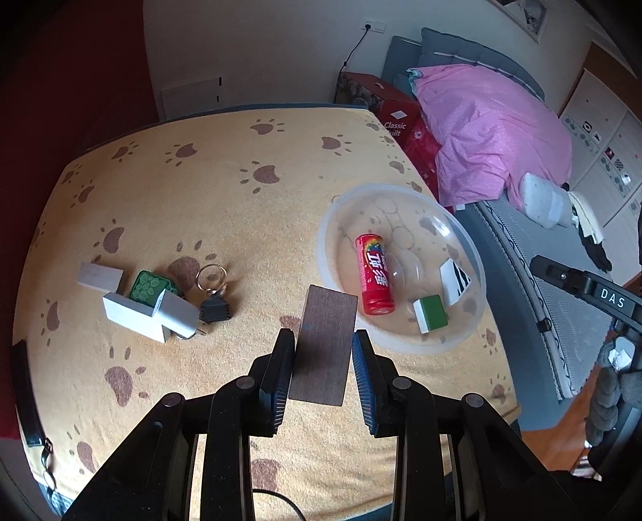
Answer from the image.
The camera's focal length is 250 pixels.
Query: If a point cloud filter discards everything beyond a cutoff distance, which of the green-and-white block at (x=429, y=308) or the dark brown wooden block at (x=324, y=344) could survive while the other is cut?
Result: the dark brown wooden block
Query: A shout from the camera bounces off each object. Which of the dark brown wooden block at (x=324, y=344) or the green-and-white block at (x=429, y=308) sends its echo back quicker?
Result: the dark brown wooden block
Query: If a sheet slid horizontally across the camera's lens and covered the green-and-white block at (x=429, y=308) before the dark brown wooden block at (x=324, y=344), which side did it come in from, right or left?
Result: right
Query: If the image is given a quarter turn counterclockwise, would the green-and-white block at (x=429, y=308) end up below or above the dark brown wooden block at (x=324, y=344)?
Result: above
